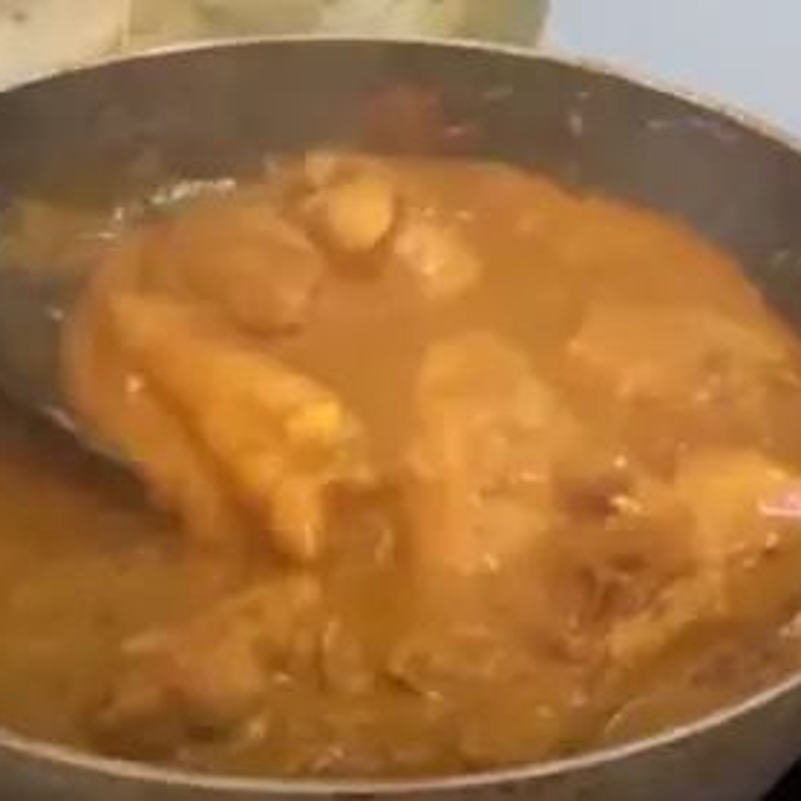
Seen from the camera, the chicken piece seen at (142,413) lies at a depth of 815 millimeters.
